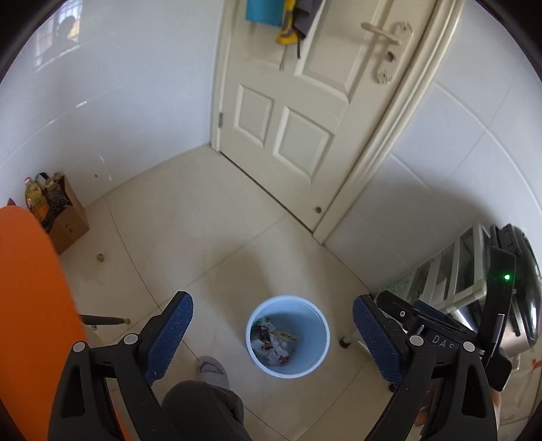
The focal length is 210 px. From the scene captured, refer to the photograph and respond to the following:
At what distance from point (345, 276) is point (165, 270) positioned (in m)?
0.832

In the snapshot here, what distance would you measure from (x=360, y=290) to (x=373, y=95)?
0.828m

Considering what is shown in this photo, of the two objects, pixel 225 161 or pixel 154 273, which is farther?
pixel 225 161

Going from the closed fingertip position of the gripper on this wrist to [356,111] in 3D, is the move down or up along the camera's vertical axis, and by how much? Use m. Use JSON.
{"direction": "up", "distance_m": 0.406}

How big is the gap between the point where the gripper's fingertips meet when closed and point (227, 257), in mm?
820

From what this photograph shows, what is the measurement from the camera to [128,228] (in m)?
0.858

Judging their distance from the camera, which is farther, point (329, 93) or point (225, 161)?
point (225, 161)

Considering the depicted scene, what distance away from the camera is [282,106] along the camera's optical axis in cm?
72.7

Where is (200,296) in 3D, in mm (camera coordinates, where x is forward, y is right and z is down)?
(796, -294, 259)

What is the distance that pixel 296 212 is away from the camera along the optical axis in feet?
3.237

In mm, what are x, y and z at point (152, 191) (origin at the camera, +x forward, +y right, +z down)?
(1002, -654, -229)

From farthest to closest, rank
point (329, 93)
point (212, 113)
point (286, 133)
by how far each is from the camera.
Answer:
point (212, 113) > point (286, 133) > point (329, 93)

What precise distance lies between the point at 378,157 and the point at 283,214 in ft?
2.115

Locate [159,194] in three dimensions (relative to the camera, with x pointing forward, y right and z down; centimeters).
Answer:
(100.4, -60.5, -20.5)

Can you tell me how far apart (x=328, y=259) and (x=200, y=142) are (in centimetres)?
111.0

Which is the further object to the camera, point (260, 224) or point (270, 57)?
point (260, 224)

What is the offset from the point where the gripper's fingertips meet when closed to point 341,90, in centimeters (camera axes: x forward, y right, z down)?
(38.8, 22.0, -48.2)

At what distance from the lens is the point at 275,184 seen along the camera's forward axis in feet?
3.285

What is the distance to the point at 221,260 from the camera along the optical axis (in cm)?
90.7

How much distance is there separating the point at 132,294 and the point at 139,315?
9.8cm

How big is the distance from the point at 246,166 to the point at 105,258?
88.3 centimetres

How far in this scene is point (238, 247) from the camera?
3.154ft

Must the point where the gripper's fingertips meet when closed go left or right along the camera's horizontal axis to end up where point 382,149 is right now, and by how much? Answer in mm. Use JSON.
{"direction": "right", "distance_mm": 329}

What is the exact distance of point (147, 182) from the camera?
102.2 cm

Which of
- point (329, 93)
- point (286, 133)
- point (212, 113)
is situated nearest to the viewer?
point (329, 93)

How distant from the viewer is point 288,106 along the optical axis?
708mm

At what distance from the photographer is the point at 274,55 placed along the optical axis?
60.7 centimetres
